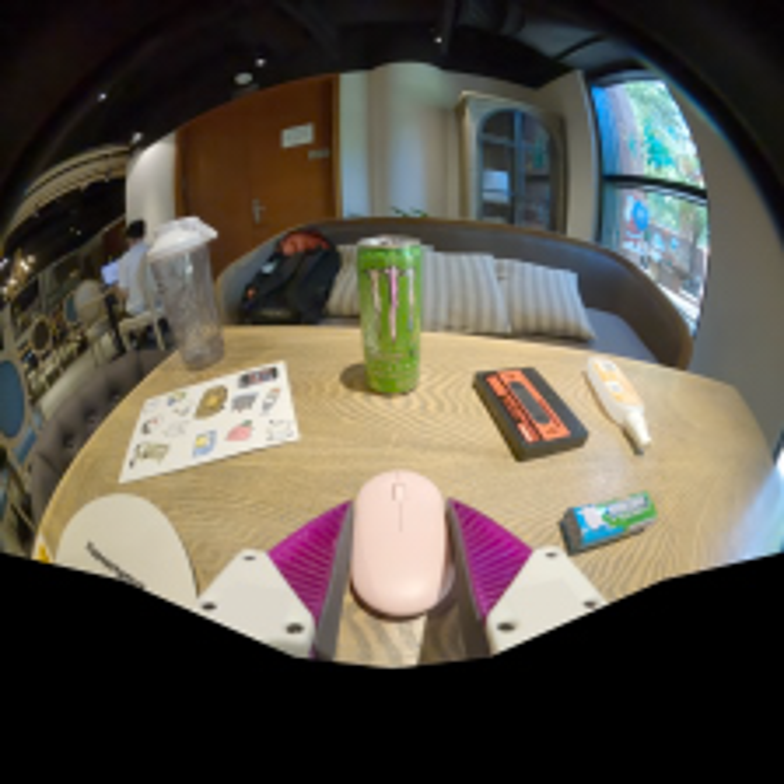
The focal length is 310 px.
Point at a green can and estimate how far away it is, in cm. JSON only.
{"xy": [386, 267], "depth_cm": 23.8}
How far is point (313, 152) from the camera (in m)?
2.11
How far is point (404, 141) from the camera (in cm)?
197.9
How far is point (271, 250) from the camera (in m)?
1.24
